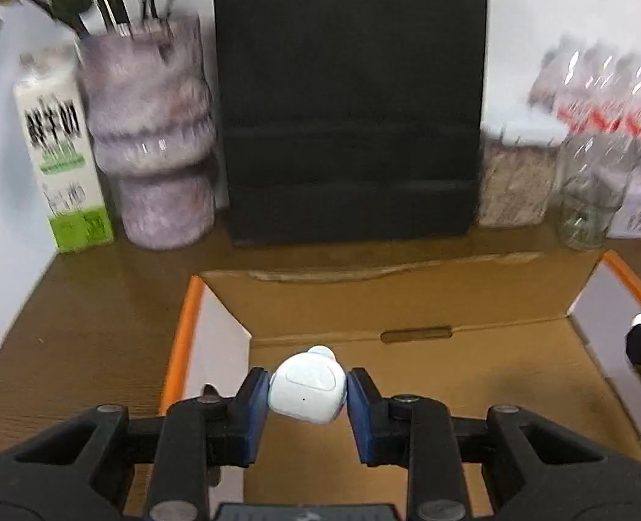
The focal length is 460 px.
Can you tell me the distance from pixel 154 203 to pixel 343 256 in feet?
0.68

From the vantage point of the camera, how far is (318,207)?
0.47 m

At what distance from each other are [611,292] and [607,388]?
0.249ft

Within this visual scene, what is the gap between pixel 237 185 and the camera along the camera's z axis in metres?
0.45

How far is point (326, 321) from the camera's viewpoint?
333 mm

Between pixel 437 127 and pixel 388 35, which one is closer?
pixel 388 35

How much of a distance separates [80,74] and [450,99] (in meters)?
0.38

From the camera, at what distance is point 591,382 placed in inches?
11.98

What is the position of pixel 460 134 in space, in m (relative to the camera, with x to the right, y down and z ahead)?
(0.140, -0.126, 0.432)

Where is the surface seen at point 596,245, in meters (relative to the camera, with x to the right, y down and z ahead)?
(0.326, -0.019, 0.469)

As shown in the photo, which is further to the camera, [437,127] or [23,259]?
[23,259]

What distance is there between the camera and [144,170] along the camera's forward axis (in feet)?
1.37

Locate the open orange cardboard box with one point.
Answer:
(436,390)

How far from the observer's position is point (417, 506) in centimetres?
6.1

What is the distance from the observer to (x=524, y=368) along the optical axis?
1.063ft

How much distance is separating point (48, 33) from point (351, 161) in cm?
40.9

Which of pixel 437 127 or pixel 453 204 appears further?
pixel 453 204

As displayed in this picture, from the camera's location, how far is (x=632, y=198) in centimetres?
45.9
